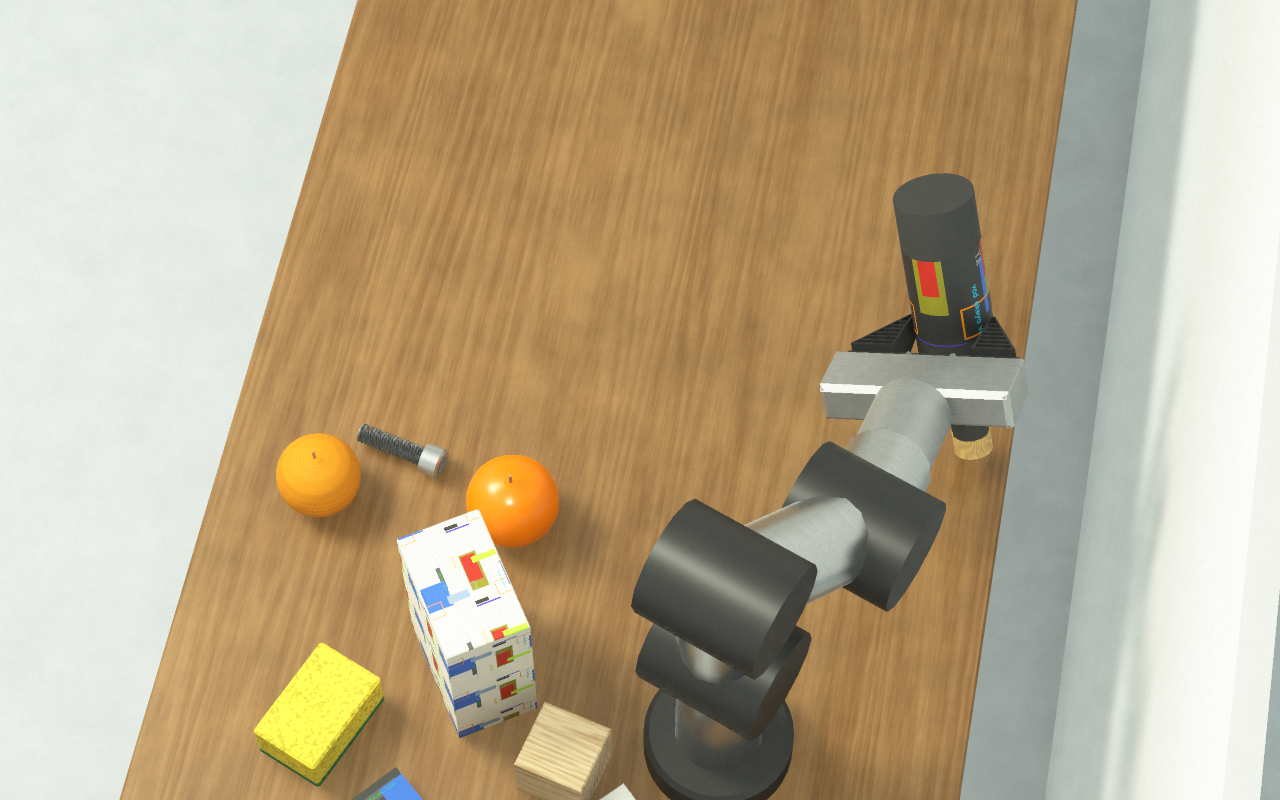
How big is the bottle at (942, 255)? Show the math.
Real span ≈ 13.7 cm
Edge pixels: (930, 174), (957, 354)
Apparent span = √((957 − 930)² + (354 − 174)²) = 182 px
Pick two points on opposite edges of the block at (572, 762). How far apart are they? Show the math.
Real span ≈ 6.1 cm
Edge pixels: (525, 742), (601, 775)
Apparent span = √((601 − 525)² + (775 − 742)²) = 83 px
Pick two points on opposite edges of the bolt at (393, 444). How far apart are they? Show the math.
Real span ≈ 7.7 cm
Edge pixels: (358, 430), (445, 465)
Apparent span = √((445 − 358)² + (465 − 430)²) = 94 px
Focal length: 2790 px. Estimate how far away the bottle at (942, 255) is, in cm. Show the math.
Depth = focal length × real span ÷ apparent span = 2790 × 13.7 ÷ 182 = 210.0 cm
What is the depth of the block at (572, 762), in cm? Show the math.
Depth = focal length × real span ÷ apparent span = 2790 × 6.1 ÷ 83 = 205.0 cm
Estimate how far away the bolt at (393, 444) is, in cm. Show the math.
Depth = focal length × real span ÷ apparent span = 2790 × 7.7 ÷ 94 = 228.5 cm
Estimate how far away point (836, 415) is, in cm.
206.3
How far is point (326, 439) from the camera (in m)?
2.149
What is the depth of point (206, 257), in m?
3.078
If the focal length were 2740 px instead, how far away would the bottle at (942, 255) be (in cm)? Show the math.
Depth = focal length × real span ÷ apparent span = 2740 × 13.7 ÷ 182 = 206.3 cm
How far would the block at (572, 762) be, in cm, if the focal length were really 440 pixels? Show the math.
Depth = focal length × real span ÷ apparent span = 440 × 6.1 ÷ 83 = 32.3 cm
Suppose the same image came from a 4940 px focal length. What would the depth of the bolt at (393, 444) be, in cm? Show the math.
Depth = focal length × real span ÷ apparent span = 4940 × 7.7 ÷ 94 = 404.7 cm
